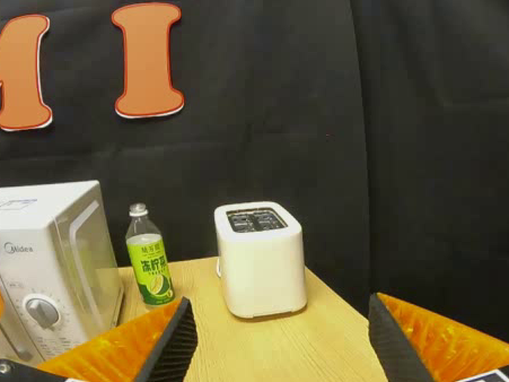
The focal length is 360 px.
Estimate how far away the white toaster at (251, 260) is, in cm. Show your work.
True size ≈ 12.6 cm
Edge pixels: (218, 263), (304, 256)
Size in the image = √((304 − 218)² + (263 − 256)²) = 86 px
Depth = focal length × true size ÷ size in the image = 360 × 12.6 ÷ 86 = 52.7 cm
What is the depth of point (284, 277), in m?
0.49
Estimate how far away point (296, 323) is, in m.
0.47
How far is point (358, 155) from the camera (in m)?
1.03
